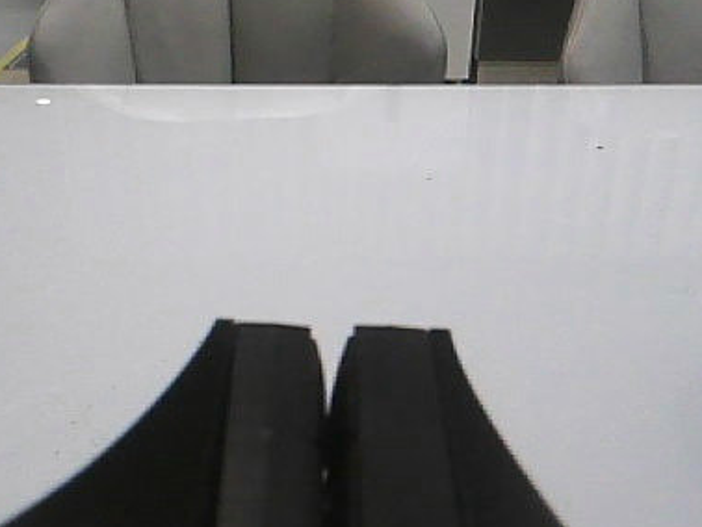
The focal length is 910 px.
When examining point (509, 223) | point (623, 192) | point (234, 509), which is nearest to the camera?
point (234, 509)

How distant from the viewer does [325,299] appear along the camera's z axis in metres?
0.514

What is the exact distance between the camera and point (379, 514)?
0.263ft

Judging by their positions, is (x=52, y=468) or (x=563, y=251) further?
(x=563, y=251)

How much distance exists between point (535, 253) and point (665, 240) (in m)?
0.090

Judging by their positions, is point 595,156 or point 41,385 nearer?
point 41,385

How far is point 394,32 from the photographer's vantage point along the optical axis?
1.085 m

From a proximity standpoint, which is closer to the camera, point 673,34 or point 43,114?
point 43,114

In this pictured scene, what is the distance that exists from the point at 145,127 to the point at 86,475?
0.716m

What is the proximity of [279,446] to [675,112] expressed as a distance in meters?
0.824

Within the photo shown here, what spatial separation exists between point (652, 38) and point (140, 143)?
0.656 m

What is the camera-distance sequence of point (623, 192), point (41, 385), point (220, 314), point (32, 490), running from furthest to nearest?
point (623, 192), point (220, 314), point (41, 385), point (32, 490)

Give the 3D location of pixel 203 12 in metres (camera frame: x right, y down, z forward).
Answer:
(-0.188, -0.320, 1.135)

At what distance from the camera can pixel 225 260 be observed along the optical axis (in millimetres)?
554

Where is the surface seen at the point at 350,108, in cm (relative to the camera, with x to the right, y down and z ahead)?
(-0.1, -14.3, 83.0)

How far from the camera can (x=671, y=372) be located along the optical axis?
0.461 metres

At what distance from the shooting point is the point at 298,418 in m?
0.095

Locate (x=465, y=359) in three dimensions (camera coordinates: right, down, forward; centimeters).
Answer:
(5.7, 4.8, 46.6)

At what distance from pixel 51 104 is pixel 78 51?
0.217m

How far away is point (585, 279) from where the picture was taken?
0.545 meters

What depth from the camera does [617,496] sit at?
38.1 cm

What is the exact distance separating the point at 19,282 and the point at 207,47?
0.689 meters

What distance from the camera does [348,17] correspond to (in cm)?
111.8
